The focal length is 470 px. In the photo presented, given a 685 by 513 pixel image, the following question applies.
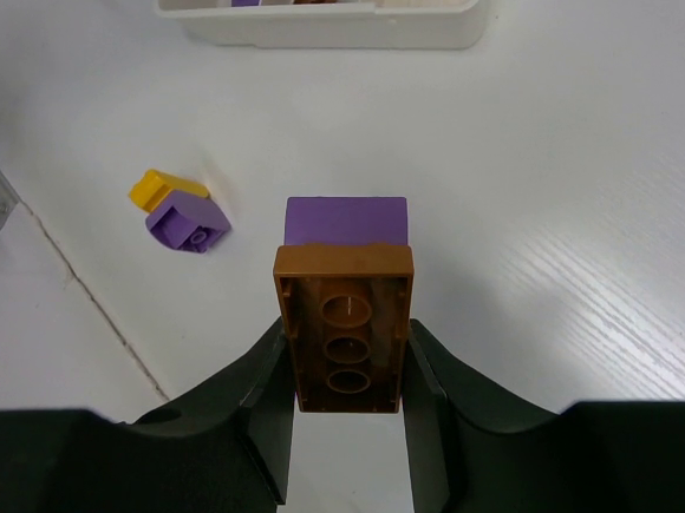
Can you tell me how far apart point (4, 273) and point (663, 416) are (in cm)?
62.5

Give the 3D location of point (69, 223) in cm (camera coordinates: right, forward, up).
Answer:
(-28.4, 48.9, 3.4)

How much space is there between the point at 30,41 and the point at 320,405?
0.613 m

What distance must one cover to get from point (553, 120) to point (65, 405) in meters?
0.502

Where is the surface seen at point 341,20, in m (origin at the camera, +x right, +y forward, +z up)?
(0.000, 0.322, 0.164)

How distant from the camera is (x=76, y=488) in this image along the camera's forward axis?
0.036 metres

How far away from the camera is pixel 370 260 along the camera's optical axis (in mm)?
105

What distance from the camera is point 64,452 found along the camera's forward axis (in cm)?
3.4

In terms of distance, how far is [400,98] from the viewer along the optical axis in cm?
35.4

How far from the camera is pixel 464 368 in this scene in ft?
0.321

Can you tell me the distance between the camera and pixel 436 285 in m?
0.329

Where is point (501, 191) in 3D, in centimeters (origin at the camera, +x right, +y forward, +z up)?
(11.0, 31.8, 4.5)

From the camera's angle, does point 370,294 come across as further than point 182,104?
No

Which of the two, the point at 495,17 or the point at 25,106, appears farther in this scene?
the point at 25,106

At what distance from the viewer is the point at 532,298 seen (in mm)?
303

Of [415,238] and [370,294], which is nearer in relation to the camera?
[370,294]

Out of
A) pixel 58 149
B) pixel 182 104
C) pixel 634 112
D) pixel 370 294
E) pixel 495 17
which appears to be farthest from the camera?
pixel 58 149

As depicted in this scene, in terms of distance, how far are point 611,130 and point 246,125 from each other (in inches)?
11.20

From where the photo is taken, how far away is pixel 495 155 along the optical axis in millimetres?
322

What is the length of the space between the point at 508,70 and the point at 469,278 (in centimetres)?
15.0

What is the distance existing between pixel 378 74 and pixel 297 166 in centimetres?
9.7

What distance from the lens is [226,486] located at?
6.3 centimetres

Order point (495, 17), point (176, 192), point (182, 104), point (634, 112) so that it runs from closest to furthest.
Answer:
point (634, 112) < point (495, 17) < point (176, 192) < point (182, 104)
